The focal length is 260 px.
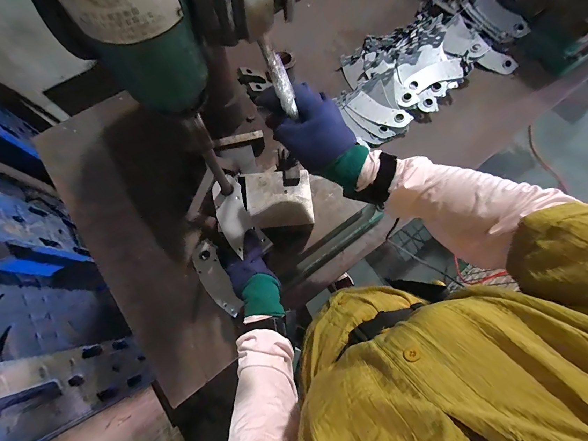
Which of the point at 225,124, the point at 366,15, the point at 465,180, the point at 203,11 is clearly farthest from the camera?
the point at 366,15

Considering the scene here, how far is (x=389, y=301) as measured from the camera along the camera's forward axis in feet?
1.254

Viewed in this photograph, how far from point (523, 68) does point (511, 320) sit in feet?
3.721

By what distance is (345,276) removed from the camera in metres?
1.312

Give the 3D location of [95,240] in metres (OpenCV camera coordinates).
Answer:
(-0.466, 0.046, 0.617)

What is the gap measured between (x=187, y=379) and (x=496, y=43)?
1.248 m

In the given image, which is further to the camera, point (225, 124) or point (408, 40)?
point (408, 40)

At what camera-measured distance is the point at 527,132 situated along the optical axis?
1501mm

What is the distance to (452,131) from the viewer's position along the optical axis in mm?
811

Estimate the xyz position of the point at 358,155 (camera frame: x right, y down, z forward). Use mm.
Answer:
(81, -82, 333)

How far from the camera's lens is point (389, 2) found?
878 millimetres

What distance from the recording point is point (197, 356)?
55.7cm

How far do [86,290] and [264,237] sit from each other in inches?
31.58

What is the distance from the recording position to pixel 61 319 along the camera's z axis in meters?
0.762

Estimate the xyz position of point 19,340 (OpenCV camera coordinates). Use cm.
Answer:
(-65.0, 28.4, 62.3)

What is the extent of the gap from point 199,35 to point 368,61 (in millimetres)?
685

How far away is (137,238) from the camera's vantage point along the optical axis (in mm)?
632

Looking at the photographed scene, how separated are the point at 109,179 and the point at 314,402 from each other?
28.22 inches

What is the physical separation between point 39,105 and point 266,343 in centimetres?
133.3

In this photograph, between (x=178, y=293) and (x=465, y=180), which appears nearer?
(x=465, y=180)

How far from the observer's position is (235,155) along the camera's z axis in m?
0.598

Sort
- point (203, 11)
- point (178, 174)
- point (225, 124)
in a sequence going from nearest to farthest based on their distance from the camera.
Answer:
point (203, 11) < point (225, 124) < point (178, 174)

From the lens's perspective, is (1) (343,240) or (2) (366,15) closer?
(1) (343,240)
